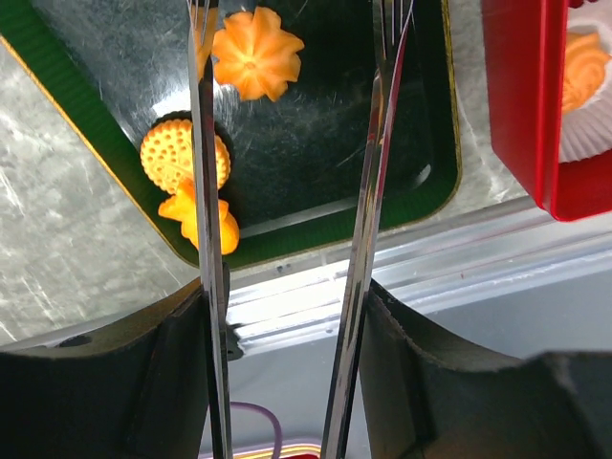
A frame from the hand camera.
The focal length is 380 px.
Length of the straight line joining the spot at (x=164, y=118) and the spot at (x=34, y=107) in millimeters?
71 mm

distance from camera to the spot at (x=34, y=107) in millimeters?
201 mm

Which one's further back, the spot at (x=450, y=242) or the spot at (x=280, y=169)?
The spot at (x=450, y=242)

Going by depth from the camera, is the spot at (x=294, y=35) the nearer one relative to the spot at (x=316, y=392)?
Yes

